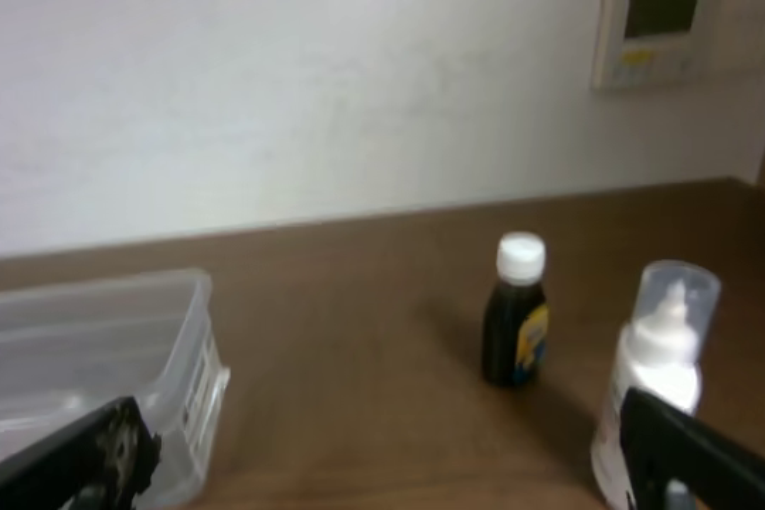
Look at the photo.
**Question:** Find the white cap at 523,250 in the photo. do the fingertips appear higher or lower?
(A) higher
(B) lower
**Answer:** (B)

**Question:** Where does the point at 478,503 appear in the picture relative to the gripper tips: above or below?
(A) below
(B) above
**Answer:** (A)

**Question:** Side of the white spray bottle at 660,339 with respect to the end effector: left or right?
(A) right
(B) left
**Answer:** (A)

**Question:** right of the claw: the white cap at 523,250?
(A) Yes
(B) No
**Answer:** (A)

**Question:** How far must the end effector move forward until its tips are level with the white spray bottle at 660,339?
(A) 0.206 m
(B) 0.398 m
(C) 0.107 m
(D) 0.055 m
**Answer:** (C)

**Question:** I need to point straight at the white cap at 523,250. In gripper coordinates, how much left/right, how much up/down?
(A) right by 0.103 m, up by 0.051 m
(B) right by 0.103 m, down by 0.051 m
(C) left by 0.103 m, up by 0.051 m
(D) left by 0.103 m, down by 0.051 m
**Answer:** (B)

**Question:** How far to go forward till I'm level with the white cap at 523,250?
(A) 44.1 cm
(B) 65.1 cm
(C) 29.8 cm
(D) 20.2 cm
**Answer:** (D)

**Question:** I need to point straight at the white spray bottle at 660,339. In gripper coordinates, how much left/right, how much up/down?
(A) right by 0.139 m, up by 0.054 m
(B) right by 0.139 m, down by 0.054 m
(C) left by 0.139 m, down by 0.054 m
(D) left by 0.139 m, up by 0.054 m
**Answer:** (B)

